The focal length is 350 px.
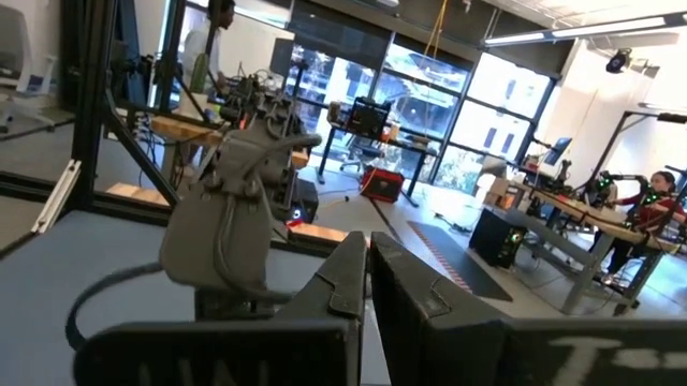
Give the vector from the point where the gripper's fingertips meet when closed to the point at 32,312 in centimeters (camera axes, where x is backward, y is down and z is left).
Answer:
(-33.9, 13.8, 41.1)

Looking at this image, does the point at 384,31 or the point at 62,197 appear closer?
the point at 62,197

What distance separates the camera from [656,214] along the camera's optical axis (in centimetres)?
298.5

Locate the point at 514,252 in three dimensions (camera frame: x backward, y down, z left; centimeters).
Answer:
(-359.1, 62.8, -178.2)

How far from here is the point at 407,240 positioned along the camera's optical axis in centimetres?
351.8

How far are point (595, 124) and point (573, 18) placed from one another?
4.517 ft

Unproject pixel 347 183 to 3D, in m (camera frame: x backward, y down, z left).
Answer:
(-4.635, -0.104, -0.068)

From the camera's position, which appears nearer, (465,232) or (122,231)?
(122,231)

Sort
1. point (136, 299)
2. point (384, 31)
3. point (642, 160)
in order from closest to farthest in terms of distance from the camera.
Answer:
point (136, 299) < point (642, 160) < point (384, 31)

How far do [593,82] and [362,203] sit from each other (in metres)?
3.537

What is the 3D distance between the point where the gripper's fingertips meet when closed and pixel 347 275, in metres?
0.035

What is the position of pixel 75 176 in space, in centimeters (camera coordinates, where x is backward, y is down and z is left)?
(-66.8, -3.0, 51.5)

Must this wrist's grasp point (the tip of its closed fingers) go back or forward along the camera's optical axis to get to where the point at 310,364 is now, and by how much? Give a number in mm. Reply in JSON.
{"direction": "back", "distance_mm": 74}

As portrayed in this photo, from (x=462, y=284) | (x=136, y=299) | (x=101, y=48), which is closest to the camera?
(x=136, y=299)

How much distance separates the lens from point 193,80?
6.321 feet

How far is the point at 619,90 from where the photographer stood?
14.428 feet

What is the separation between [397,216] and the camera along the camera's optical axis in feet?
13.644

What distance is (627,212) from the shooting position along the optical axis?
3.130 m

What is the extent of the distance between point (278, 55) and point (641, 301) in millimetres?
4292

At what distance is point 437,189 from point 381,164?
0.998 metres

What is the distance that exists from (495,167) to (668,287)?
2278 mm

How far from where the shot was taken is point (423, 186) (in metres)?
5.042

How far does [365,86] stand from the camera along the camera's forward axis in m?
4.825

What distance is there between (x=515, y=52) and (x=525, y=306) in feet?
11.723

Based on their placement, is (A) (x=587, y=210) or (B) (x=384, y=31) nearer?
(A) (x=587, y=210)

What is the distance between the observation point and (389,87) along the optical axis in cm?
485.6

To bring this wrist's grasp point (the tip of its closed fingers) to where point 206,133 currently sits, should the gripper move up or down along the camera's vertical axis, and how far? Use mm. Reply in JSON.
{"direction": "up", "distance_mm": 296}
